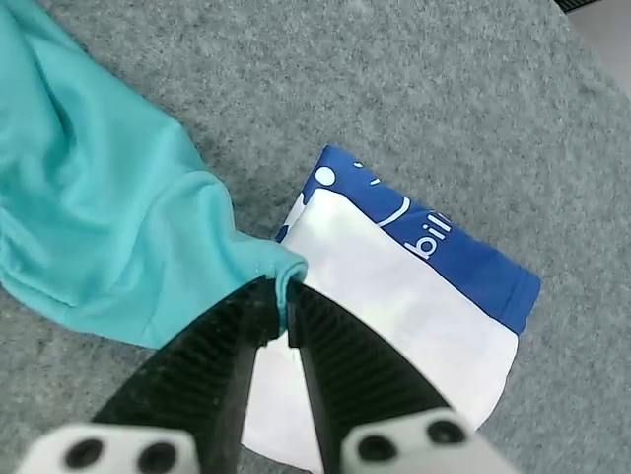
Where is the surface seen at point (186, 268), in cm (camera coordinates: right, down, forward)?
(-5.0, 1.5, 18.2)

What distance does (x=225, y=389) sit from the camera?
93mm

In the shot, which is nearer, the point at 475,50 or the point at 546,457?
the point at 475,50

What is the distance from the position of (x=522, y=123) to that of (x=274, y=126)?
7.04 inches

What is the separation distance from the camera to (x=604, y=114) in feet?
1.106

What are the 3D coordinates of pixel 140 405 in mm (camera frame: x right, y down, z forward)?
(-33, 33, 86)

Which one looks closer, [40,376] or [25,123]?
[25,123]

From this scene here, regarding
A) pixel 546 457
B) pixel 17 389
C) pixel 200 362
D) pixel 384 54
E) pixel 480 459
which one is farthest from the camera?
pixel 546 457

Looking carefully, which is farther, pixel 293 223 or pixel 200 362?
pixel 293 223

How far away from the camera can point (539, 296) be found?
0.338m

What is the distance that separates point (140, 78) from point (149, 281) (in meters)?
0.109

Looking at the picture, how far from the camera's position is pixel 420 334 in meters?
0.265

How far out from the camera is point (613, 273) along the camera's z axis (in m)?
0.360

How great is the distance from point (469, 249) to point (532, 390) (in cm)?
14.2

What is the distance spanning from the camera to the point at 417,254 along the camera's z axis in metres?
0.279

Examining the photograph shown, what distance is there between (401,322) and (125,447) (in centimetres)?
20.6

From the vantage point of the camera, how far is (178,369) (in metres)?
0.097

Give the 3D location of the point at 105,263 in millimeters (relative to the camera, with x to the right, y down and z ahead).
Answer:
(-92, 14, 201)

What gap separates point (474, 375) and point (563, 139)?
0.608 feet

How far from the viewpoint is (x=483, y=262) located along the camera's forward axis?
29.0 cm

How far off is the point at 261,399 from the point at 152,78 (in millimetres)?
172

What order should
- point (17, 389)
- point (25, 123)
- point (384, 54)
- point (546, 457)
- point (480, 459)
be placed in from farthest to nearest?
point (546, 457)
point (384, 54)
point (17, 389)
point (25, 123)
point (480, 459)

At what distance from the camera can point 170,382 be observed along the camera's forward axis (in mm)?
93
